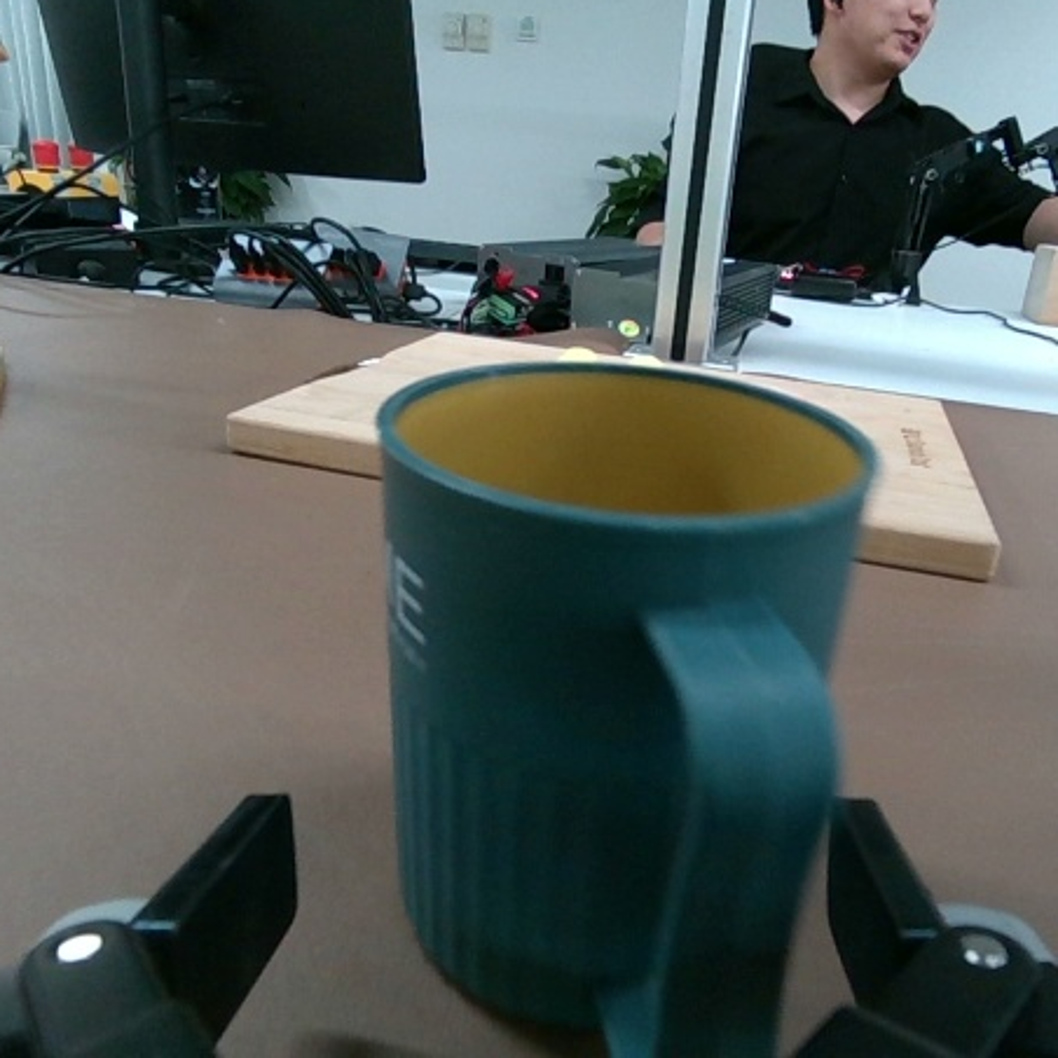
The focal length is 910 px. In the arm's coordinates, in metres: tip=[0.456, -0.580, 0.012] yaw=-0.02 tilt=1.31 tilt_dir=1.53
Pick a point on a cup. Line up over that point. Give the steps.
Cup: at (600, 684)
Going straight down, the gripper lands at: (554, 930)
Gap right in the picture: about 0.004 m
Gap up in the picture: about -0.029 m (as if seen from straight overhead; perspective puts the point's pixel above the landing spot)
Picture right, in the arm's axes = (cos(yaw), sin(yaw)) = (cos(-0.02), sin(-0.02)) = (1.000, -0.020)
Picture up, in the arm's axes = (-sin(yaw), cos(yaw)) = (0.020, 1.000)
Move = gap right * picture right + gap up * picture up = 0.004 * (1.000, -0.020) + (-0.029) * (0.020, 1.000) = (0.003, -0.029) m
Target = tip + move = (0.456, -0.580) + (0.003, -0.029) = (0.459, -0.609) m
Length of the move = sqrt(0.003^2 + (-0.029)^2) = 0.029 m
Lined up before moving (within 0.02 m)? 0.029 >= 0.02, so no
